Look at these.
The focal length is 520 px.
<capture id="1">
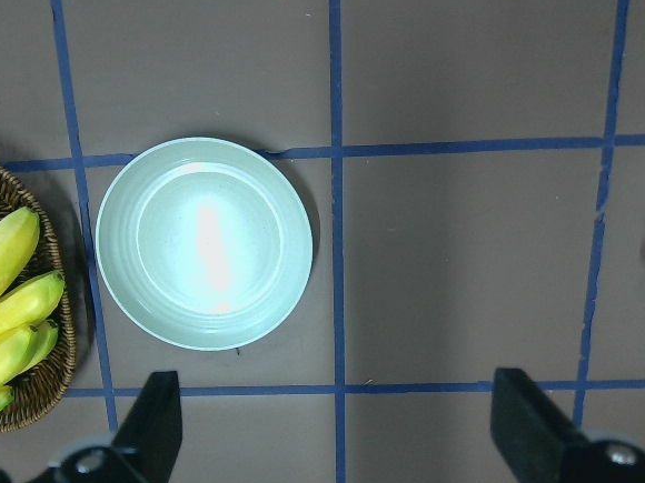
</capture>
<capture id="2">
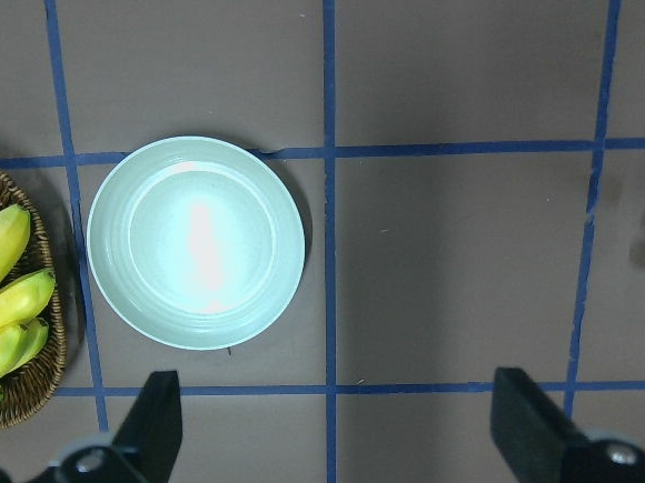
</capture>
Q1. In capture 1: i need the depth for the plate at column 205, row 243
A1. Close to 485 mm.

